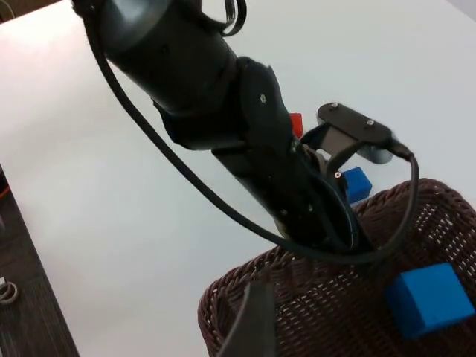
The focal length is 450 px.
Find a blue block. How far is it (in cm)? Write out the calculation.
Location: (431, 297)
Edges: (392, 312), (462, 285)
Size in pixels = √((462 - 392)² + (312 - 285)²) = 75 px
Physical size ≈ 7.2 cm
Depth = focal length · physical size / size in pixels = 450 · 7.2 / 75 = 43.2 cm
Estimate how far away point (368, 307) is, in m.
0.47
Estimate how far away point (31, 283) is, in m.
1.32
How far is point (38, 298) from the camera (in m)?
1.30
